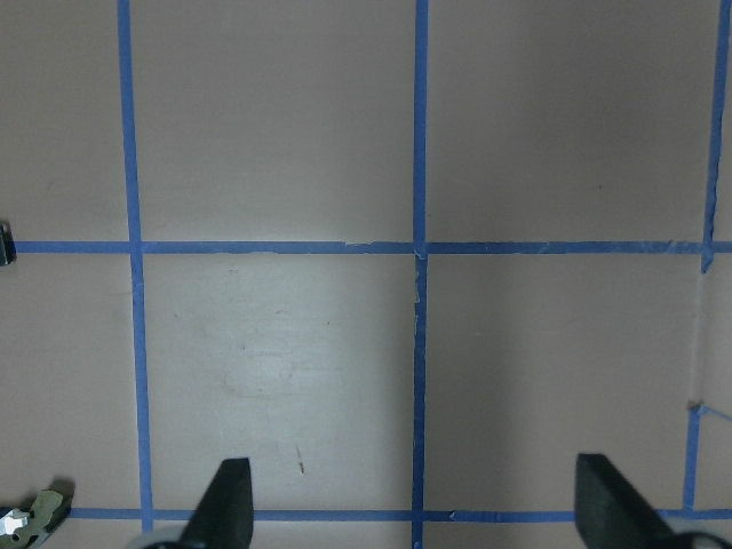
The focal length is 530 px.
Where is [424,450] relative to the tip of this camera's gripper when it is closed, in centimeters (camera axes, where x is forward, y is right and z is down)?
(30.8, 3.7, 9.6)

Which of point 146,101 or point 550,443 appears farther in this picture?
point 550,443

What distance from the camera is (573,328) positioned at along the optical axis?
0.456m

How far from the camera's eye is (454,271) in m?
0.451

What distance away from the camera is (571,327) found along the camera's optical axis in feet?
1.496

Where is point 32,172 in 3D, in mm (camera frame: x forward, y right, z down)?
(441, -281, -87)

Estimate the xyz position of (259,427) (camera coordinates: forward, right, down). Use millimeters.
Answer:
(467, -97, 132)

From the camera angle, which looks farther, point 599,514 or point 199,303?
point 199,303

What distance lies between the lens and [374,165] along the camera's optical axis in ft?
1.446

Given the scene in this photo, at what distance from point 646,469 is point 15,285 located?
0.573m

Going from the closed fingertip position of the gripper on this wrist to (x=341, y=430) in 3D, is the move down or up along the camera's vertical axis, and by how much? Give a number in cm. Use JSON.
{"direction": "down", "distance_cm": 7.8}

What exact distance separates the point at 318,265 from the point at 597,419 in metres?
0.278

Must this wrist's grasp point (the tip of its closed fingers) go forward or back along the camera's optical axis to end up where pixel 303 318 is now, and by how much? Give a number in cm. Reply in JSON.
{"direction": "forward", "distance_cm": 29.5}

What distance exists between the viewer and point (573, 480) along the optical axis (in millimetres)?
471

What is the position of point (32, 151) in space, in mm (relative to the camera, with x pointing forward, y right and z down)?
(439, -280, -104)

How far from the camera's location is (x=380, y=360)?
1.508 ft

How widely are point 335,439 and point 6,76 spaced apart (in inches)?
16.15

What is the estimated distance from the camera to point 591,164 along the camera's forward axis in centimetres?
44.0

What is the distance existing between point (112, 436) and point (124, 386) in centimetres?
4.8

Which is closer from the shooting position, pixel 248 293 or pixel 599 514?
pixel 599 514

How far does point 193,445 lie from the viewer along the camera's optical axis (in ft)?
1.537

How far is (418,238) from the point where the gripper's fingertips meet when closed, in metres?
0.303

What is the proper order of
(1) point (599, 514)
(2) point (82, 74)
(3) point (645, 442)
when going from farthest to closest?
(3) point (645, 442) > (2) point (82, 74) > (1) point (599, 514)

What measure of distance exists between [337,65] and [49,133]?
24.5 centimetres

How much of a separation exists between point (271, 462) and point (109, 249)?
0.759 ft

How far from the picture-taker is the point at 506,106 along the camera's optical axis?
1.428 feet

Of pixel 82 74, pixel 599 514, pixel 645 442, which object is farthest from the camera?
pixel 645 442
